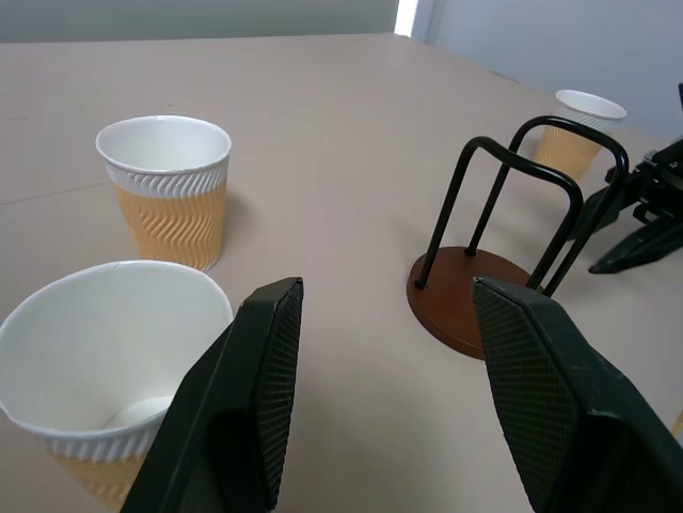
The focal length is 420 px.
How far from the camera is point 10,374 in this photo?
0.126 meters

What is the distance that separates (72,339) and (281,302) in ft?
0.396

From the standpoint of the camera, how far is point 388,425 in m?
0.219

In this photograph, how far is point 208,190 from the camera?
0.246 metres

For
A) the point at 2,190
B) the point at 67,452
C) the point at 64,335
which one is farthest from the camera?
the point at 2,190

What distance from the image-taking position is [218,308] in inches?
6.06

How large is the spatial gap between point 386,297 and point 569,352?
22.8 centimetres

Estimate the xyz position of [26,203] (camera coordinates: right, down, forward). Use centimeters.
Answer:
(-24.4, -4.3, 32.1)

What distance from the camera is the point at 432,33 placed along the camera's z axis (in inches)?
45.17

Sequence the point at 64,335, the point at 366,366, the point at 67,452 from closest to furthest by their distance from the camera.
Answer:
the point at 67,452
the point at 64,335
the point at 366,366

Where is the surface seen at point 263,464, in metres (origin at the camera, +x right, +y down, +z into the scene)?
(-0.012, 0.032, 0.065)

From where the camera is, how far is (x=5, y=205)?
316 mm

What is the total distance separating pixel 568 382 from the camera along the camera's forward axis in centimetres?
6.2

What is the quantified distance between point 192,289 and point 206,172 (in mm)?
96

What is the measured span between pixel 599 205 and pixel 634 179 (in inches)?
3.23

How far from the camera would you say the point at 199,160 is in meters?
0.277

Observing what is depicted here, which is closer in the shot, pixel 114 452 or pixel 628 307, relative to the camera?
pixel 114 452

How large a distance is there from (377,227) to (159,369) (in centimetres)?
21.1

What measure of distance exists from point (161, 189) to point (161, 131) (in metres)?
0.064

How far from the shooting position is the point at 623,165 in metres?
0.216

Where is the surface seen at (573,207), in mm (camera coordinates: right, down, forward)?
(103, -23, 186)
